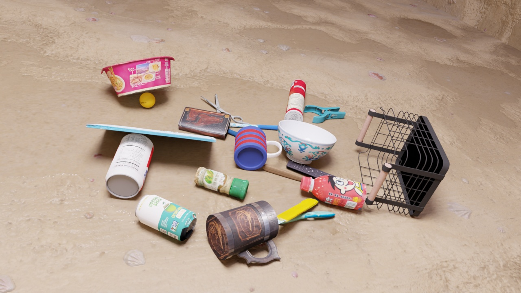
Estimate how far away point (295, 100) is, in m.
1.099
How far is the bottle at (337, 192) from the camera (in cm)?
81.9
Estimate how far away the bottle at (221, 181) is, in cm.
78.3
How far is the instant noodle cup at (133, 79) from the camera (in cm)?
97.3
